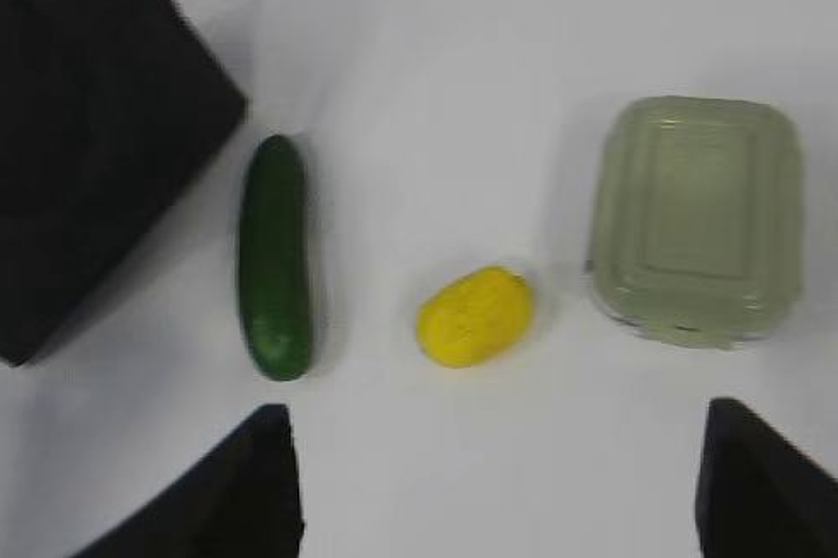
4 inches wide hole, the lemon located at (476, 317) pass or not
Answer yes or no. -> yes
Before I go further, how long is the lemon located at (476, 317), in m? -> about 0.072 meters
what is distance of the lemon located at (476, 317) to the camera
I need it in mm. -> about 443 millimeters
